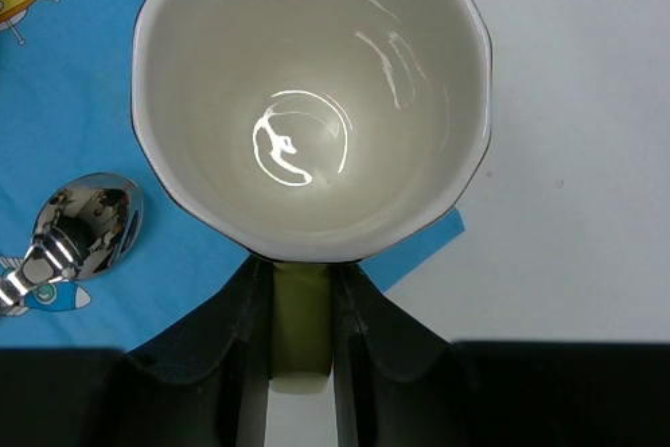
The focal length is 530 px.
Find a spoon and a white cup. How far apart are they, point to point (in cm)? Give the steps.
Spoon: pixel (88, 222), depth: about 22.5 cm
White cup: pixel (312, 59), depth: about 14.0 cm
Difference across the image: about 10.6 cm
Depth difference = 22.5 - 14.0 = 8.5 cm
Distance = sqrt(difference across the image^2 + depth difference^2) = sqrt(10.6^2 + 8.5^2) = 13.6 cm
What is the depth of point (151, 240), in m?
0.25
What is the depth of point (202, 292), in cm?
25.2
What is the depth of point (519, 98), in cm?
27.1
